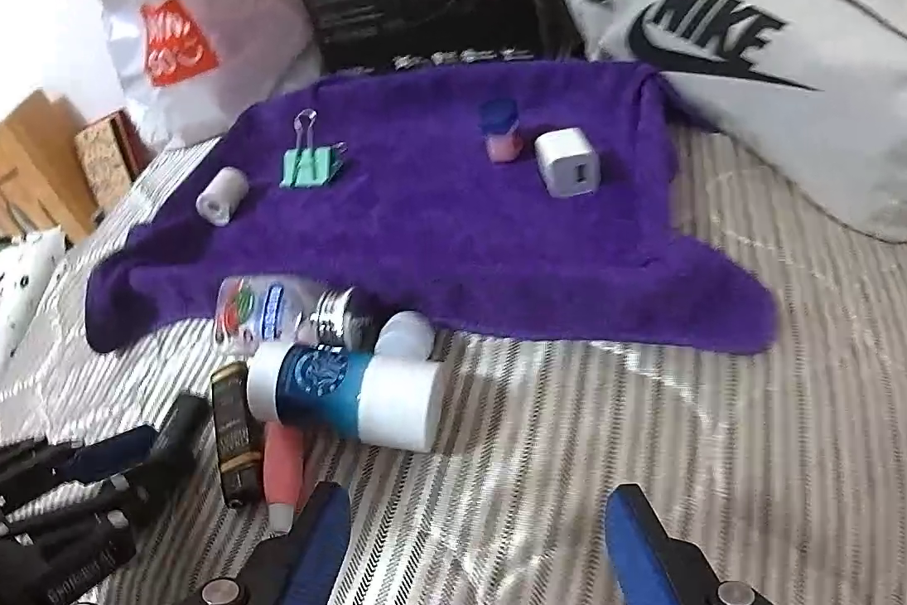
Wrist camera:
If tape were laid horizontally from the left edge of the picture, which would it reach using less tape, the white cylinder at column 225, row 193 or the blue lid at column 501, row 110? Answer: the white cylinder
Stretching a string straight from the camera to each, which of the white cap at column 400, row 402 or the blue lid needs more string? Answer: the blue lid
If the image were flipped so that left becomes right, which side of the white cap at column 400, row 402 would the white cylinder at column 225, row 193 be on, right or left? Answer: right
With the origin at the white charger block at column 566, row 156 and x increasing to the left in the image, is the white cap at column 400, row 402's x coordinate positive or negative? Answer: positive
